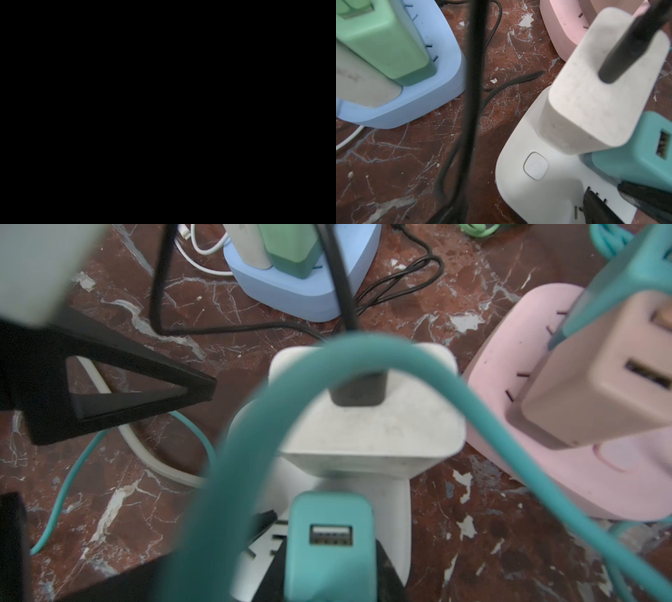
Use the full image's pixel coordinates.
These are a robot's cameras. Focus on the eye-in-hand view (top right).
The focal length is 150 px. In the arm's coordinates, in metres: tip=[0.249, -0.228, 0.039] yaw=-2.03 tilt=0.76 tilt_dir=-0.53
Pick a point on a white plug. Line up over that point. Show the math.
White plug: at (600, 87)
Going straight down, the gripper lands at: (523, 199)
Error right in the image ≈ 0.025 m
Error up in the image ≈ 0.047 m
Image right, in the arm's axes = (cos(yaw), sin(yaw)) = (cos(-2.03), sin(-2.03)) = (-0.443, -0.896)
Image up, in the arm's axes = (-sin(yaw), cos(yaw)) = (0.896, -0.443)
Move = error right × image right + error up × image up = 0.025 × (-0.443, -0.896) + 0.047 × (0.896, -0.443) = (0.031, -0.043) m
Target = tip + move = (0.249, -0.228) + (0.031, -0.043) = (0.280, -0.271) m
Distance to move = √(0.031² + (-0.043)²) = 0.053 m
Already lined up (within 0.02 m)? 0.053 ≥ 0.02, so no
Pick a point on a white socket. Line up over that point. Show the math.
White socket: at (543, 201)
Going straight down, the gripper lands at: (523, 199)
Error right in the image ≈ 0.013 m
Error up in the image ≈ -0.001 m
Image right, in the arm's axes = (cos(yaw), sin(yaw)) = (cos(-2.03), sin(-2.03)) = (-0.443, -0.896)
Image up, in the arm's axes = (-sin(yaw), cos(yaw)) = (0.896, -0.443)
Move = error right × image right + error up × image up = 0.013 × (-0.443, -0.896) + (-0.001) × (0.896, -0.443) = (-0.007, -0.011) m
Target = tip + move = (0.249, -0.228) + (-0.007, -0.011) = (0.242, -0.239) m
Distance to move = √((-0.007)² + (-0.011)²) = 0.013 m
Already lined up (within 0.02 m)? 0.013 < 0.02, so yes
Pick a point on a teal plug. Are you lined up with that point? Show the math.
Teal plug: at (646, 158)
Going straight down, the gripper lands at: (523, 199)
Error right in the image ≈ 0.047 m
Error up in the image ≈ 0.022 m
Image right, in the arm's axes = (cos(yaw), sin(yaw)) = (cos(-2.03), sin(-2.03)) = (-0.443, -0.896)
Image up, in the arm's axes = (-sin(yaw), cos(yaw)) = (0.896, -0.443)
Move = error right × image right + error up × image up = 0.047 × (-0.443, -0.896) + 0.022 × (0.896, -0.443) = (-0.001, -0.052) m
Target = tip + move = (0.249, -0.228) + (-0.001, -0.052) = (0.248, -0.280) m
Distance to move = √((-0.001)² + (-0.052)²) = 0.052 m
Lined up (within 0.02 m)? 0.052 ≥ 0.02, so no
